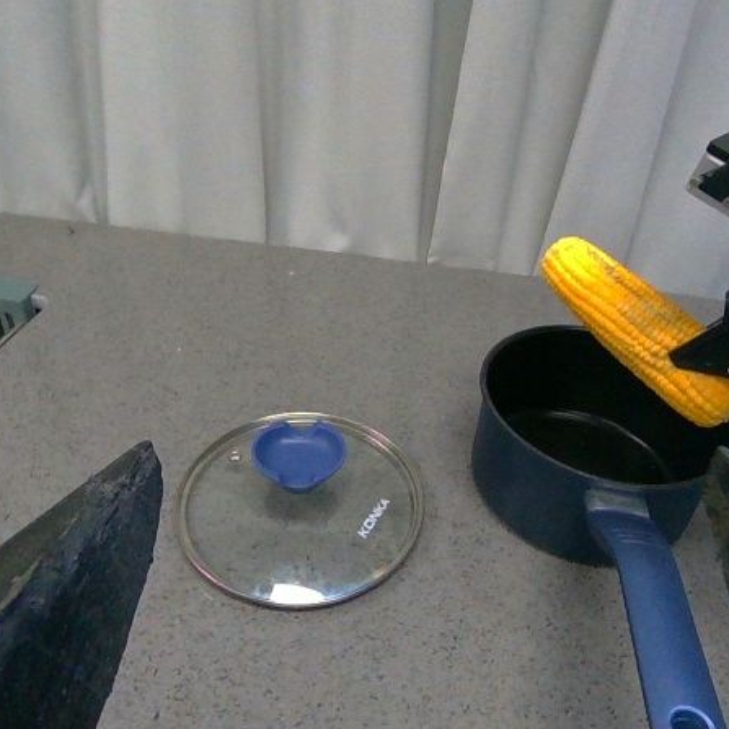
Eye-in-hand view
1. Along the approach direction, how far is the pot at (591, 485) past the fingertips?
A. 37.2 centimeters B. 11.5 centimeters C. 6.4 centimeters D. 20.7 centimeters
D.
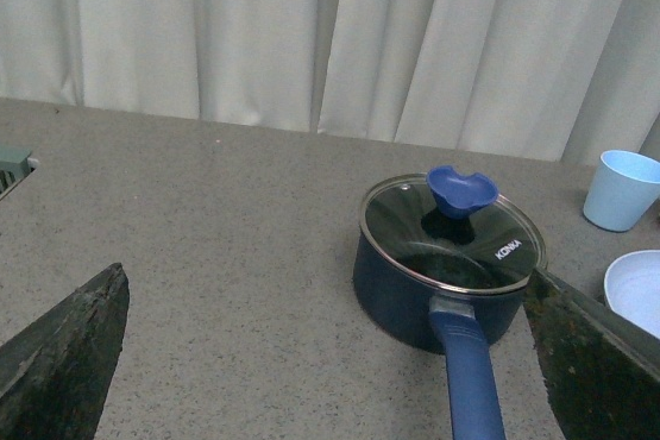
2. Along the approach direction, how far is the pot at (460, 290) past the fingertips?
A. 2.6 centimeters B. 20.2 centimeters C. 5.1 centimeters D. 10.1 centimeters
B.
